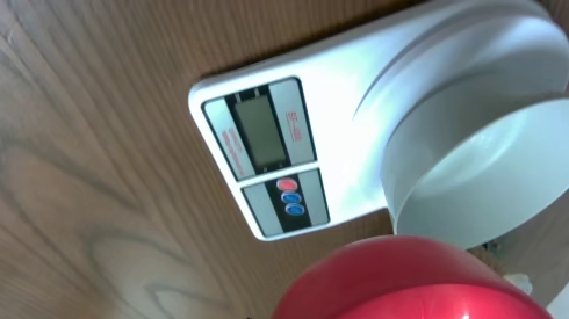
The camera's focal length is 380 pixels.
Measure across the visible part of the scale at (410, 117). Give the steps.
Physical size ≈ 21.9 cm
Opposite edges: (234, 199), (566, 84)
Apparent size = √((566 - 234)² + (199 - 84)²) = 351 px
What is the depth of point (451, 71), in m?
0.198
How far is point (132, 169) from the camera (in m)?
0.242
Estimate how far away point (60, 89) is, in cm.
19.2
